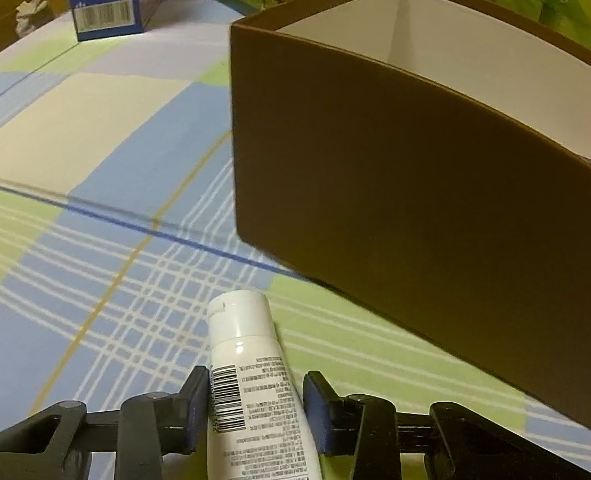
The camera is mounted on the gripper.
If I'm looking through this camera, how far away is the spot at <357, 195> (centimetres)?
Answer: 15.2 cm
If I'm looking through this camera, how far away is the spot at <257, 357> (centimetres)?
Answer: 13.2 cm
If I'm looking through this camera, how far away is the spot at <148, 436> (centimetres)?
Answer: 7.1 cm
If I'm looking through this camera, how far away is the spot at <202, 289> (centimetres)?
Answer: 19.4 cm
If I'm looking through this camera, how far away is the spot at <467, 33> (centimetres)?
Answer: 28.6 cm
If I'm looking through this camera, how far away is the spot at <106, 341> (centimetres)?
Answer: 16.8 cm
